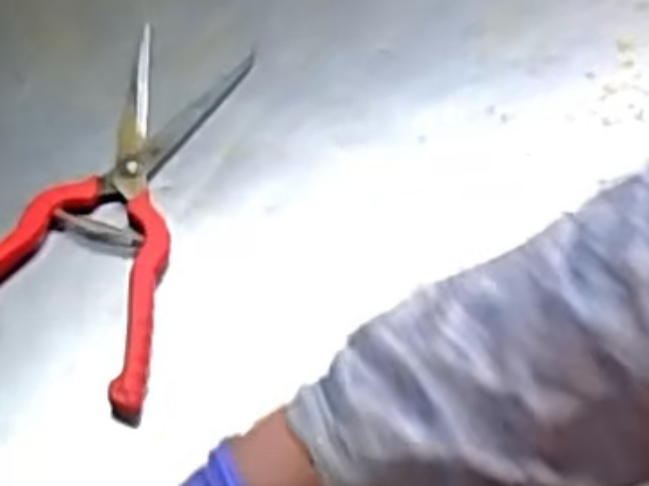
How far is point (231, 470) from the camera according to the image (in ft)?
1.248

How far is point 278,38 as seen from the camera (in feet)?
2.122

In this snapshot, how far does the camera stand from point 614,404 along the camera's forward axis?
36.8 centimetres

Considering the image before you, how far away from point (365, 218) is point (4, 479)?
9.12 inches

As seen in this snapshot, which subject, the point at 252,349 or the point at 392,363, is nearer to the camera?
the point at 392,363

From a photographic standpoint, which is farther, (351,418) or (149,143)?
(149,143)

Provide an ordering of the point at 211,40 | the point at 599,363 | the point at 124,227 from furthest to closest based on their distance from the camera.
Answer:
the point at 211,40 → the point at 124,227 → the point at 599,363

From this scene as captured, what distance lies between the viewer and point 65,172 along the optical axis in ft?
1.970

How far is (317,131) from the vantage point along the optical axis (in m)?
0.625

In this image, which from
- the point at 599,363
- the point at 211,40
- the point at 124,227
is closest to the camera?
the point at 599,363

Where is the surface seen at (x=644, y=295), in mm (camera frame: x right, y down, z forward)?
(95, 16, 365)

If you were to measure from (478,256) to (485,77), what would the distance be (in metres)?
0.097

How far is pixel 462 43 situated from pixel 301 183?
0.124 metres

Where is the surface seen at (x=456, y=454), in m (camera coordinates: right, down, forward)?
(0.041, 0.066, 0.368)

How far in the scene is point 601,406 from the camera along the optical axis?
36.8 centimetres

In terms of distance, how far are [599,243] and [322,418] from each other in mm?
102

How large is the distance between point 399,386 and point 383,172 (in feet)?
0.878

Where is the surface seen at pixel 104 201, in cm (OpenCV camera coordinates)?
(-11.0, -2.1, 58.1)

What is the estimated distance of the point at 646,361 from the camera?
1.196 ft

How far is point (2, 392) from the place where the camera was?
532 mm

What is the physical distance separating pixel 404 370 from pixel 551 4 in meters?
0.355

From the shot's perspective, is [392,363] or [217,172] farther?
[217,172]

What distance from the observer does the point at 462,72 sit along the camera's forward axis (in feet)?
2.143
